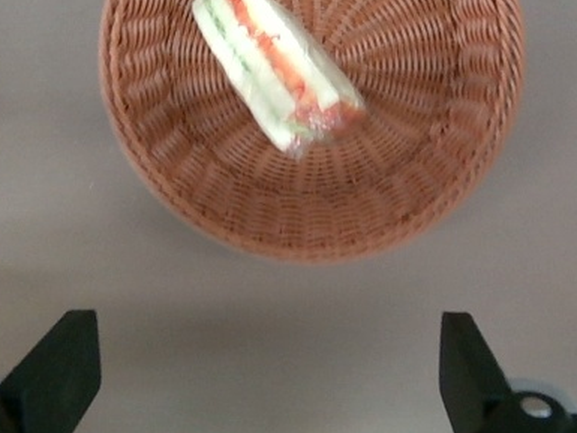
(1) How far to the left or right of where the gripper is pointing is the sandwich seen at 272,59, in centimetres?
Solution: Left by 1.4 centimetres
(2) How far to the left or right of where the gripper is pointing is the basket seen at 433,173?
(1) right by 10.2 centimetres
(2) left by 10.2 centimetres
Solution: 1
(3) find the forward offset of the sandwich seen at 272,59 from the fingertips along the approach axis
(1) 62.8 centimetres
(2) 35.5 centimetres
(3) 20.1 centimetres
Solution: 3
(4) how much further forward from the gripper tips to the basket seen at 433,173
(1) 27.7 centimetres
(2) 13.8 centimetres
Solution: 1
